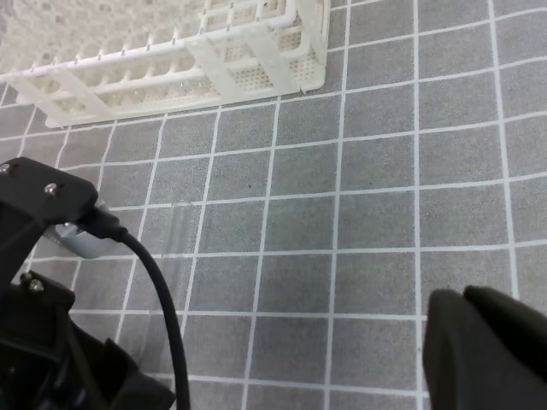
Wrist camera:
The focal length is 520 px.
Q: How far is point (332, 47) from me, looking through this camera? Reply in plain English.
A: Roughly 37.8 cm.
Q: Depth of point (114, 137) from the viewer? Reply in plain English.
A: I'd estimate 42.2 cm.
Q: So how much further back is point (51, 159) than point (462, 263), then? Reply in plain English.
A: It's 15.3 cm farther away.
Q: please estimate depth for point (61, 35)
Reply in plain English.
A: Around 37.8 cm.
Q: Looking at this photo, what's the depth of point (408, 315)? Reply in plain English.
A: Looks like 28.4 cm.
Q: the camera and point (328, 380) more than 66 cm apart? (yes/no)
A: No.
